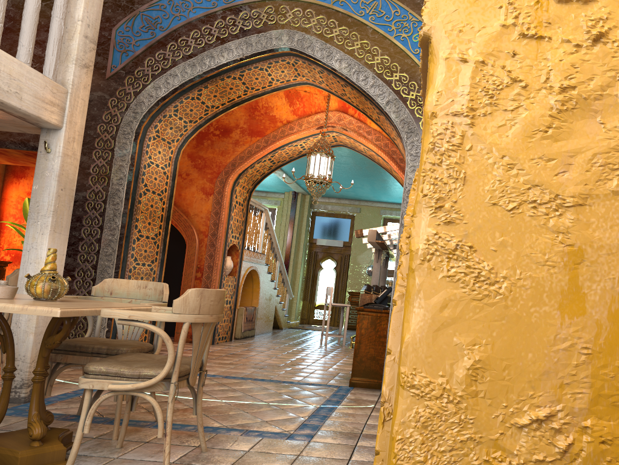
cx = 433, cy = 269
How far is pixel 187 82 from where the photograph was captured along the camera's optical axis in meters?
6.88

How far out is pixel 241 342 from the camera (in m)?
10.7

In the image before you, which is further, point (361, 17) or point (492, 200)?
point (361, 17)

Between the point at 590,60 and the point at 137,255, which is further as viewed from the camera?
the point at 137,255

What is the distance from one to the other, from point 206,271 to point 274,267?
3.81m

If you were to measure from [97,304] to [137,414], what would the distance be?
162cm

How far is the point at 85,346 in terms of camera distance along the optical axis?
381cm

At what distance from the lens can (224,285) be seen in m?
10.2

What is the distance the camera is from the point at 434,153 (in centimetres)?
98

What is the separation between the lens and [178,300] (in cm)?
312

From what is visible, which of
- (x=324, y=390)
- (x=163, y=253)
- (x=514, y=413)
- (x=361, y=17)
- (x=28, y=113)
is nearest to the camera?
(x=514, y=413)

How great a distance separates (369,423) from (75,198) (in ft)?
16.8

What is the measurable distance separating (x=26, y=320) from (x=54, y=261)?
5.90 ft

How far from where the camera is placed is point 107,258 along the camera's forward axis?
6633 millimetres

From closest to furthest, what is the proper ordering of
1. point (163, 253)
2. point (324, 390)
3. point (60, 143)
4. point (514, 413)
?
point (514, 413) < point (60, 143) < point (324, 390) < point (163, 253)

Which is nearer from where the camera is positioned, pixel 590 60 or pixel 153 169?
pixel 590 60

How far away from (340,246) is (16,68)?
1374 cm

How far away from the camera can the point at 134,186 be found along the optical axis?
6.87 meters

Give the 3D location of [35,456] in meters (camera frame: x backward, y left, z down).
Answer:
(-3.08, 2.36, 1.11)

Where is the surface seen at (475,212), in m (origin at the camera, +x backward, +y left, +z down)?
(-0.98, -0.08, -0.11)

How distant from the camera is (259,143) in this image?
33.0 feet

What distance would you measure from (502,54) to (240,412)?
4.74m

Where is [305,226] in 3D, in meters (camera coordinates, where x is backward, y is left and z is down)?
(-17.47, 4.37, -1.45)
